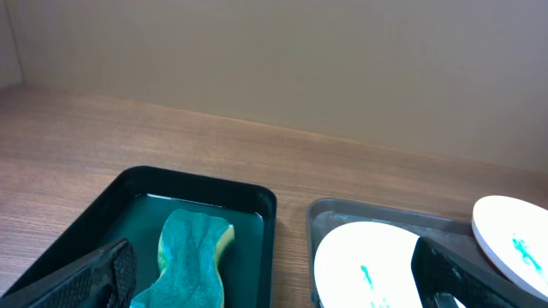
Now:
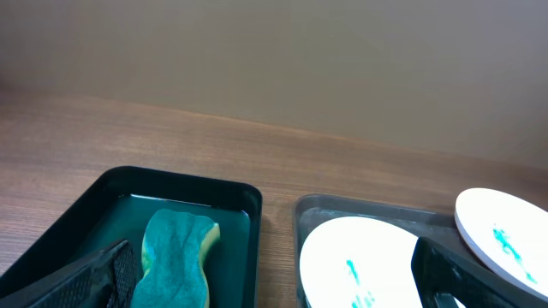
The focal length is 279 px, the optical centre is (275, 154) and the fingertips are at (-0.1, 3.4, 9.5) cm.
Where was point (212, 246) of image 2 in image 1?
[227, 248]
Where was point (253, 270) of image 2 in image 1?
[267, 273]
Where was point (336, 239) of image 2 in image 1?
[351, 244]
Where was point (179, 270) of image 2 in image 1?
[195, 270]
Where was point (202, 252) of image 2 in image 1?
[217, 253]
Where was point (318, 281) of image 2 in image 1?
[332, 285]
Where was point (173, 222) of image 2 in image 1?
[189, 223]
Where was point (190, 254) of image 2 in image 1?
[206, 255]
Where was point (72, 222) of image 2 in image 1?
[91, 219]
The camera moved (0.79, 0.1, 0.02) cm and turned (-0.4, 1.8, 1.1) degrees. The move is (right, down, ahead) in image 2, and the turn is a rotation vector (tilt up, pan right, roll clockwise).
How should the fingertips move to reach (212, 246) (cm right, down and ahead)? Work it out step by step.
In image 1: (227, 248)
Lens distortion: small
With the camera's turn undone = (227, 248) rotated by (0.4, -1.8, -1.1) degrees = (220, 247)
Shift in x = 220 - 212 = 8 px, too small to triangulate
Depth ≈ 29.3 cm
Right of the camera = (x - centre x) · depth / focal length = (212 - 275) · 29.3 / 279 = -6.6 cm
Down from the camera = (y - centre y) · depth / focal length = (246 - 154) · 29.3 / 279 = 9.7 cm
Offset = (right, down, depth) - fingertips = (-6.6, 9.7, 29.3) - (-0.1, 3.4, 9.5) = (-6.5, 6.3, 19.8) cm
Between the fingers? no
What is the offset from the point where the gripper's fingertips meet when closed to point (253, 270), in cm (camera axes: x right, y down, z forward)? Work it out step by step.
In image 1: (267, 273)
Lens distortion: small
With the camera's turn undone = (267, 273) rotated by (0.4, -1.8, -1.1) degrees = (261, 271)
Shift in x = 261 - 253 = 8 px, too small to triangulate
Depth ≈ 25.9 cm
Right of the camera = (x - centre x) · depth / focal length = (253 - 275) · 25.9 / 279 = -2.0 cm
Down from the camera = (y - centre y) · depth / focal length = (270 - 154) · 25.9 / 279 = 10.8 cm
Offset = (right, down, depth) - fingertips = (-2.0, 10.8, 25.9) - (-0.1, 3.4, 9.5) = (-1.9, 7.4, 16.4) cm
Between the fingers? no
